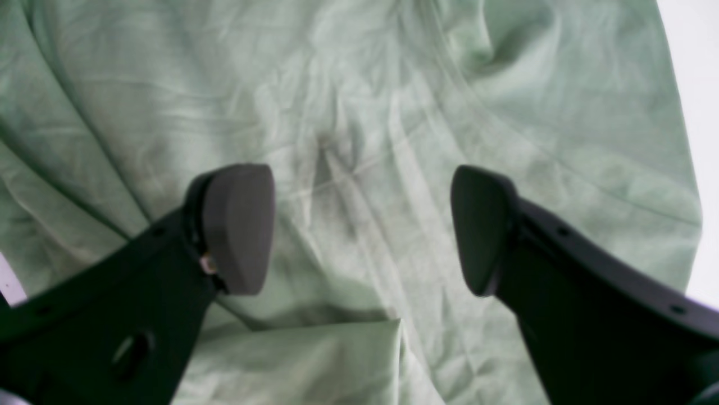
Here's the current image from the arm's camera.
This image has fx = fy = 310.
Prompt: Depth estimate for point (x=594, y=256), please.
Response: Estimated at 0.061 metres.

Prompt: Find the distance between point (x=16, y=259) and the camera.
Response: Maybe 0.188 metres.

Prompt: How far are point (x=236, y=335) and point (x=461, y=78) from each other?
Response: It's about 0.203 metres.

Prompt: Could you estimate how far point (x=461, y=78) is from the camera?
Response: Depth: 0.185 metres.

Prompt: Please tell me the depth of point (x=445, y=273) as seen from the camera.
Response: I'd say 0.177 metres.

